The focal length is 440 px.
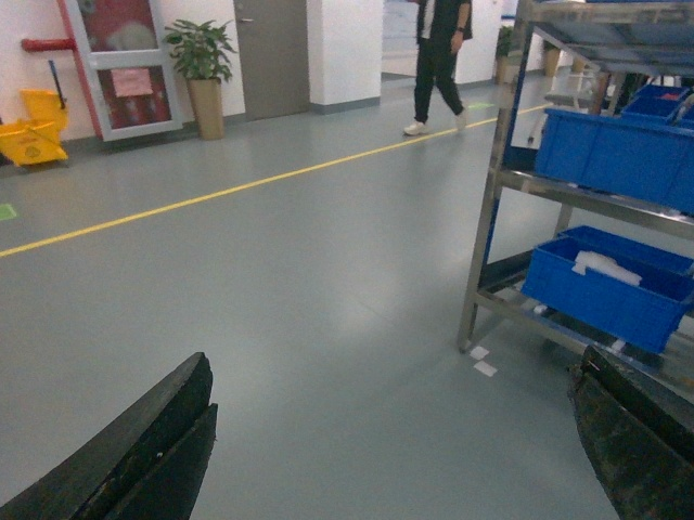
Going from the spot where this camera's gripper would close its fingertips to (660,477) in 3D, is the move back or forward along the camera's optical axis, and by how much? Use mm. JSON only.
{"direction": "back", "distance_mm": 24}

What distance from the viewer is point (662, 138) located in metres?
1.00

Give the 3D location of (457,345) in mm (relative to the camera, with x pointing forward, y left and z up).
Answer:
(1635, -376, -284)

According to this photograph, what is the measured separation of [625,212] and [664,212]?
0.08 metres

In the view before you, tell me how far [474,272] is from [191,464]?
1.39 m

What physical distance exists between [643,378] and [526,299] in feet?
5.59

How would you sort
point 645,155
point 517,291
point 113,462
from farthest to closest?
point 517,291, point 645,155, point 113,462

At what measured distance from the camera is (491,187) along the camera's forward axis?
126.3 cm

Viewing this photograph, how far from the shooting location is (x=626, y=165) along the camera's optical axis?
1.06m

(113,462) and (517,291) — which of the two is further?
(517,291)

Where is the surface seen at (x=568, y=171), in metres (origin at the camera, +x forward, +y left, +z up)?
(1.159, -0.565, 0.260)

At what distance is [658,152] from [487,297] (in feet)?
2.01

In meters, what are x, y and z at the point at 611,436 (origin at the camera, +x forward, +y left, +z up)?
(0.089, -0.052, -0.034)

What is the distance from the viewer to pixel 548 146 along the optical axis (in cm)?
117.2

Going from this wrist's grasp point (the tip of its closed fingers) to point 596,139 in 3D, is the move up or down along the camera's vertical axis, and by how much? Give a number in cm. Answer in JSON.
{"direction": "up", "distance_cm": 35.0}

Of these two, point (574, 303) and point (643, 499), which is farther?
point (574, 303)

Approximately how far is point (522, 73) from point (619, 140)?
0.29 m

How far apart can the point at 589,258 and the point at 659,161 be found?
0.36 meters

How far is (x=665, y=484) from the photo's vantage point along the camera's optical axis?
0.08 m

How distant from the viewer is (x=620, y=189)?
3.545 ft

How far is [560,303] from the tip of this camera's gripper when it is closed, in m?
1.42

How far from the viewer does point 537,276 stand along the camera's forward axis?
4.593ft

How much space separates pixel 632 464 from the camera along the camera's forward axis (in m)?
0.08

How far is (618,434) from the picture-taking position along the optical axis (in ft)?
0.28

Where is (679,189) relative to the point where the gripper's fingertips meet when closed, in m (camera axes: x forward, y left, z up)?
(0.899, -0.734, 0.207)

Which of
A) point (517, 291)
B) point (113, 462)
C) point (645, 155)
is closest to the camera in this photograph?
point (113, 462)

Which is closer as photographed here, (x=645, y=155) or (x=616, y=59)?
(x=645, y=155)
